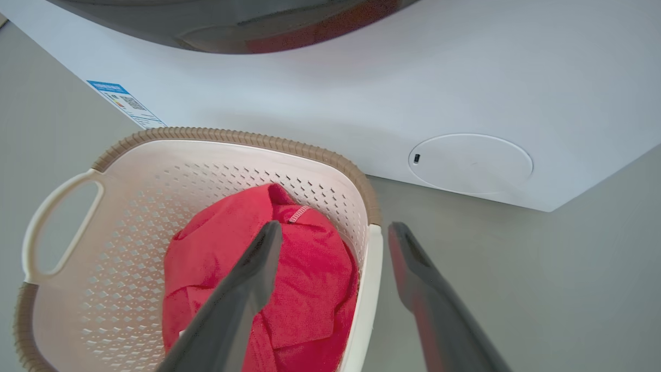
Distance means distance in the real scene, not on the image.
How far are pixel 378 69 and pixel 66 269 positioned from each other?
31.5 centimetres

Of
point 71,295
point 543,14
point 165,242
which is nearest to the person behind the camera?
point 543,14

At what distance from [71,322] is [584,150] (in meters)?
0.49

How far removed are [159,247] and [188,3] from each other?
0.24 meters

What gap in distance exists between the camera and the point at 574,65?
0.619ft

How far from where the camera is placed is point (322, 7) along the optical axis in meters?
0.15

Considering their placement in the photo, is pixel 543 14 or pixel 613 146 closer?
pixel 543 14

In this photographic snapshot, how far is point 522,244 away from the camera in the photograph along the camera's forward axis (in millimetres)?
302

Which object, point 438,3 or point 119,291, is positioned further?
point 119,291

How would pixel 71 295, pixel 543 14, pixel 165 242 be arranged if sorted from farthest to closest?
1. pixel 165 242
2. pixel 71 295
3. pixel 543 14

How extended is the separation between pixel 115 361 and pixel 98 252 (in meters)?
0.10

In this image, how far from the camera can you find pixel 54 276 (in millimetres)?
209

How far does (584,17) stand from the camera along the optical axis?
160 mm

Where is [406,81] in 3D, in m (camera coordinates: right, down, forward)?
(0.065, -0.089, 0.238)

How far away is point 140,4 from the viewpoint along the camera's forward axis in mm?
181

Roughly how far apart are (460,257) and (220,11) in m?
0.32

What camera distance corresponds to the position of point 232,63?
0.877ft

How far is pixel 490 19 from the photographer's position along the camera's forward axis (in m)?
0.18

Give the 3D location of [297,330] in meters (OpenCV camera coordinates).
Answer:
(-0.028, 0.123, 0.222)

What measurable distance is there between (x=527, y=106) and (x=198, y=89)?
13.28 inches

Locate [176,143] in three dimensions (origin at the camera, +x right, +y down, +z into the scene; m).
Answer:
(-0.146, -0.041, 0.257)

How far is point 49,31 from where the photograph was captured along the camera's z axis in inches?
11.48
